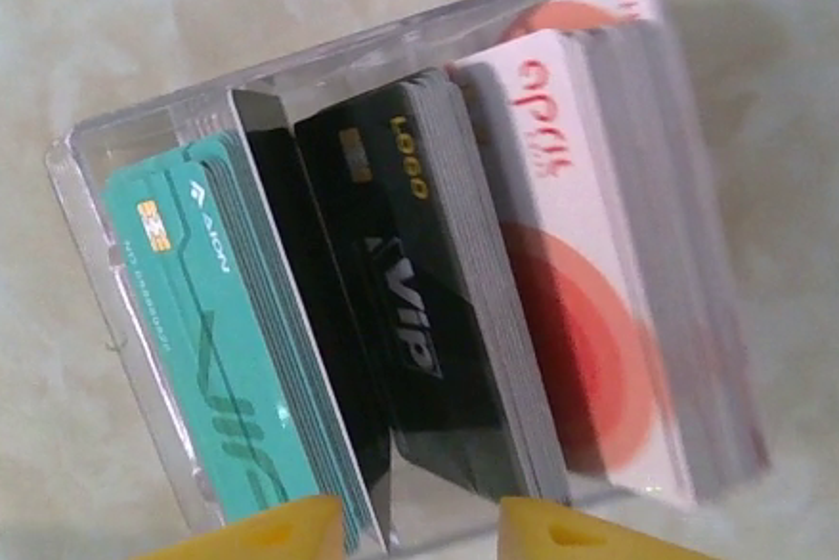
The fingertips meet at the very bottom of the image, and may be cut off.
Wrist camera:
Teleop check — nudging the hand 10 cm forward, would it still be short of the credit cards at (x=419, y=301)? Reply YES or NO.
NO

